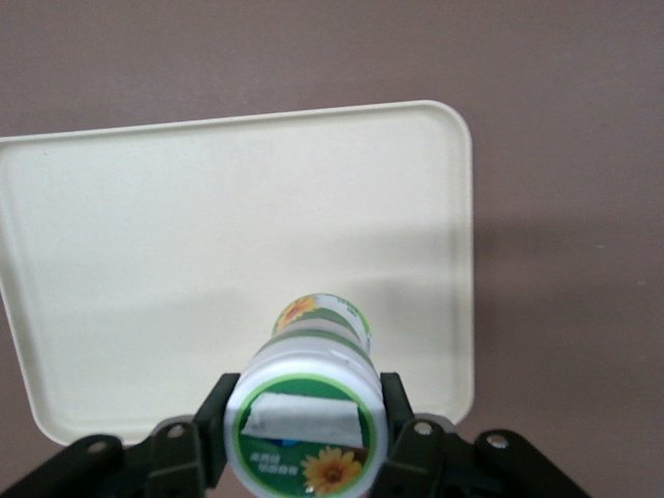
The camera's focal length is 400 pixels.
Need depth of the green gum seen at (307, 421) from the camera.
around 12.3cm
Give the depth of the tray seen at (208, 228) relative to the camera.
around 31.8cm
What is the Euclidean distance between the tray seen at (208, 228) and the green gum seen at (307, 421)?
around 22.8cm
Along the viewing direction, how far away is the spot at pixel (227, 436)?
around 12.4cm
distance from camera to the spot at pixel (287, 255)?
around 32.1cm
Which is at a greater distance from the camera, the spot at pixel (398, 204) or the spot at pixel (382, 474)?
the spot at pixel (398, 204)
